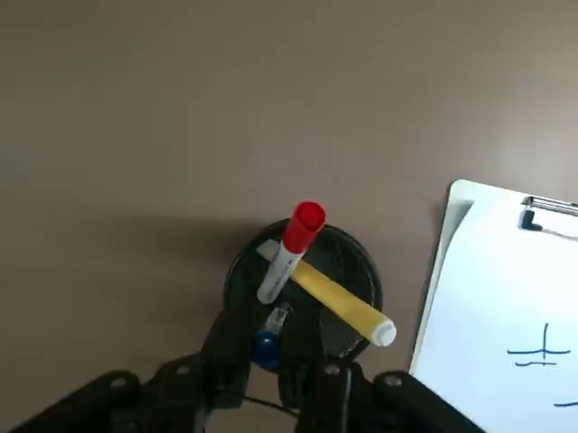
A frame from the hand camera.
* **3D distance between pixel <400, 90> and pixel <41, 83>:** 11 inches
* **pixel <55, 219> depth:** 11 inches
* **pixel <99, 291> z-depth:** 11 inches
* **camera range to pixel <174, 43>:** 11 inches
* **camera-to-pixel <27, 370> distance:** 11 inches
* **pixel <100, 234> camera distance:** 11 inches
